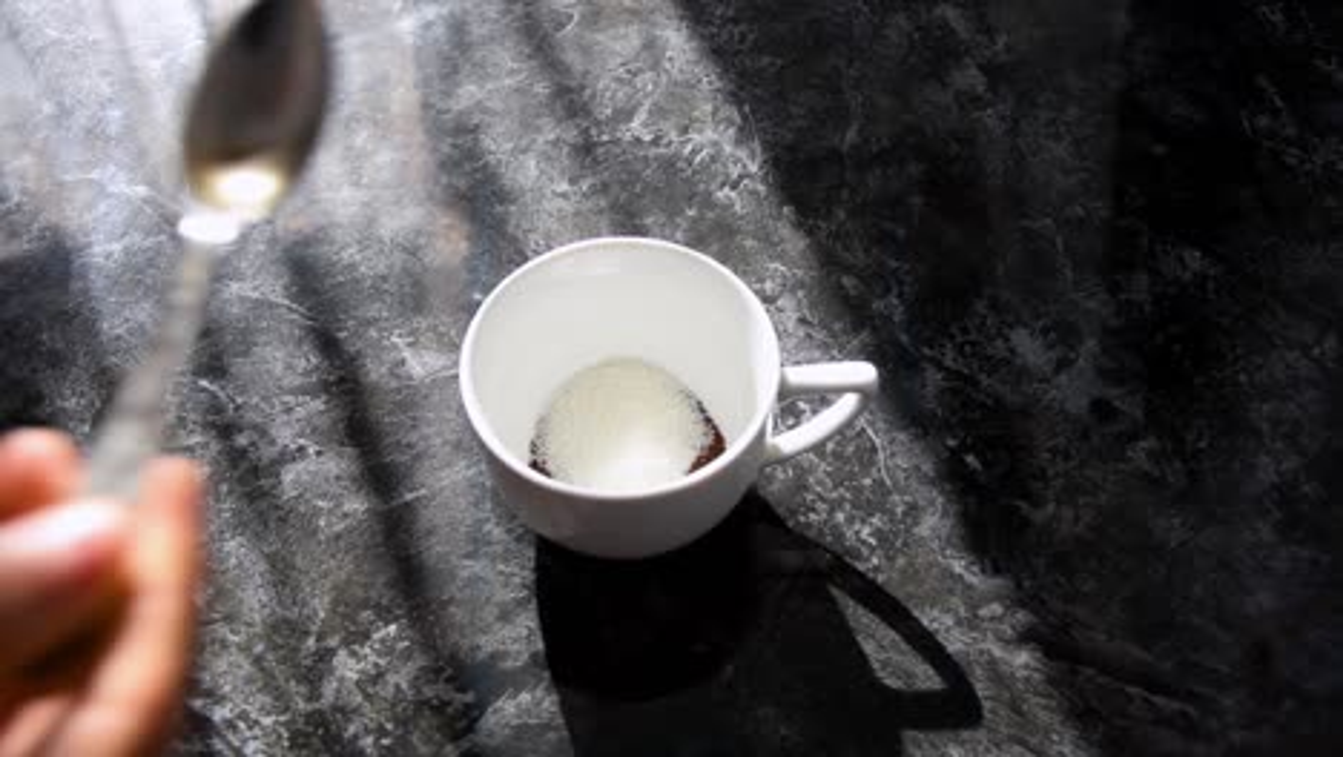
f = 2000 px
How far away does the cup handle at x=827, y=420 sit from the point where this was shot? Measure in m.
Roughly 0.529 m.
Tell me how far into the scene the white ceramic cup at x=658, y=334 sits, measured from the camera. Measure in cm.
56.1 cm or so.
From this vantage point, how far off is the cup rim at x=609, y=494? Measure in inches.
Estimated at 19.5 in.
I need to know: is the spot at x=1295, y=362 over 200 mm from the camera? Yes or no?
Yes
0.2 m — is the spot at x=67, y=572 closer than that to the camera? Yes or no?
No
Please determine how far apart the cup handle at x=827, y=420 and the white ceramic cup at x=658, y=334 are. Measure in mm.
60 mm or so.
